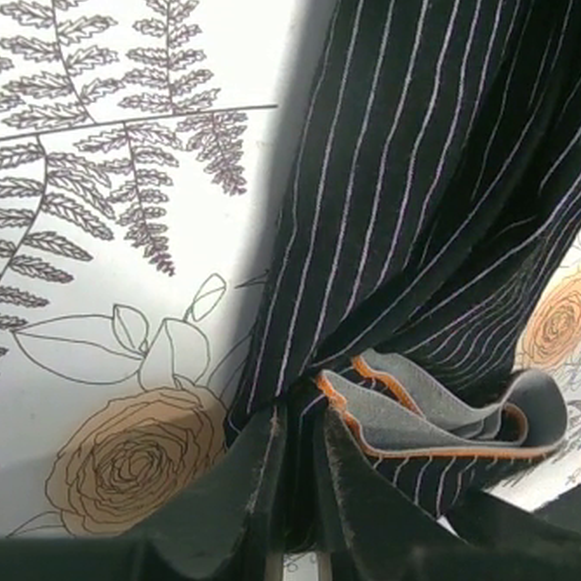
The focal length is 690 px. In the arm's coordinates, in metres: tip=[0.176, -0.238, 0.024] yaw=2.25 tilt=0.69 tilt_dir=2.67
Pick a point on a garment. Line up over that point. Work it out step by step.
Garment: at (501, 54)
Spot straight below the gripper: (298, 422)
Offset right in the picture ≈ 0.044 m
Offset up in the picture ≈ 0.071 m
Picture right, in the arm's axes = (cos(yaw), sin(yaw)) = (cos(2.25), sin(2.25)) = (-0.628, 0.778)
Picture up, in the arm's axes = (-sin(yaw), cos(yaw)) = (-0.778, -0.628)
Move = offset right · picture right + offset up · picture up = 0.044 · (-0.628, 0.778) + 0.071 · (-0.778, -0.628) = (-0.083, -0.010) m
Target = tip + move = (0.176, -0.238) + (-0.083, -0.010) = (0.093, -0.248) m
Distance to move = √((-0.083)² + (-0.010)²) = 0.084 m
Lined up to begin with (within 0.02 m)? 0.084 ≥ 0.02, so no
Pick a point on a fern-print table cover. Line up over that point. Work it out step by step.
Fern-print table cover: at (30, 117)
Spot straight below the gripper: (298, 422)
Offset right in the picture ≈ -0.039 m
Offset up in the picture ≈ 0.071 m
Picture right, in the arm's axes = (cos(yaw), sin(yaw)) = (cos(2.25), sin(2.25)) = (-0.628, 0.778)
Picture up, in the arm's axes = (-sin(yaw), cos(yaw)) = (-0.778, -0.628)
Move = offset right · picture right + offset up · picture up = -0.039 · (-0.628, 0.778) + 0.071 · (-0.778, -0.628) = (-0.031, -0.075) m
Target = tip + move = (0.176, -0.238) + (-0.031, -0.075) = (0.145, -0.313) m
Distance to move = √((-0.031)² + (-0.075)²) = 0.081 m
Lined up to begin with (within 0.02 m)? 0.081 ≥ 0.02, so no
